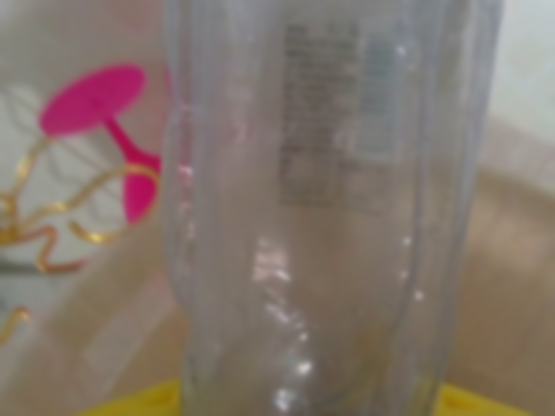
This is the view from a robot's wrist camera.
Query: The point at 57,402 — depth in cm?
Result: Roughly 18.7 cm from the viewpoint.
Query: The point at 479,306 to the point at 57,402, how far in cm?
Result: About 21.6 cm apart.
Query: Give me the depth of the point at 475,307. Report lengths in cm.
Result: Its depth is about 24.2 cm.
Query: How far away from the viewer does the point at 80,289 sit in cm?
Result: That's 19.6 cm.
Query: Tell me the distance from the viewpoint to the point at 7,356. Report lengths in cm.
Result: Somewhere near 17.7 cm.
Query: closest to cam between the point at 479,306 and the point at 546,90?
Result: I'd say the point at 479,306.
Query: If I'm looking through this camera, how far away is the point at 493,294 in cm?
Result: About 22.3 cm from the camera.
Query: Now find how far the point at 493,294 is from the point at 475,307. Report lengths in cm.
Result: ~2.2 cm
